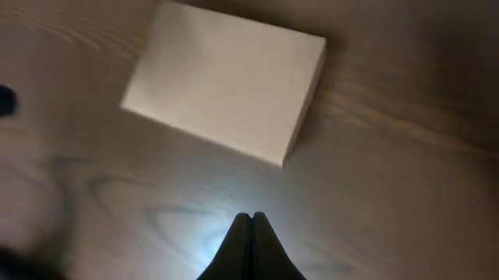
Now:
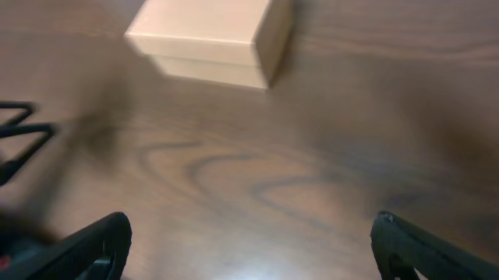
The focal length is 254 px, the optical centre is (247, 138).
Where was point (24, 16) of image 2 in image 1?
out of view
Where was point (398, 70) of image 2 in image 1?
[426, 159]
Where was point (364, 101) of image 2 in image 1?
[386, 191]
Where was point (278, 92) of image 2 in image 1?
[297, 165]
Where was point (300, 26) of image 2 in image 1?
[326, 78]
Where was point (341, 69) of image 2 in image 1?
[367, 148]
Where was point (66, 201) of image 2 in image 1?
[81, 253]
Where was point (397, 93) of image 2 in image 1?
[420, 188]
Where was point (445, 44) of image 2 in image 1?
[483, 136]
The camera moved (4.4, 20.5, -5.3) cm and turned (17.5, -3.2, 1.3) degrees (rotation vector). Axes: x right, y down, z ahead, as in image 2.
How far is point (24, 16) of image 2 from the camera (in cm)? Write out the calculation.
In image 1: out of view, so can't triangulate
Estimated depth ~ 67.0 cm
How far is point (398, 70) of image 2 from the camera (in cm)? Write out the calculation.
In image 1: (426, 159)
Lens distortion: small
Corrected for the turn = (426, 159) rotated by (-17.5, 3.2, -1.3) degrees = (465, 240)
Disparity in y = 240 - 70 = 170 px
Pixels from centre = 240 - 138 = 102 px
Depth = (focal length * move down - pixels from centre * move ahead) / disparity = (254 * 20.5 - 102 * (-5.3)) / 170 = (5207 - (-540.6)) / 170 = 5747.6 / 170 = 33.8 cm
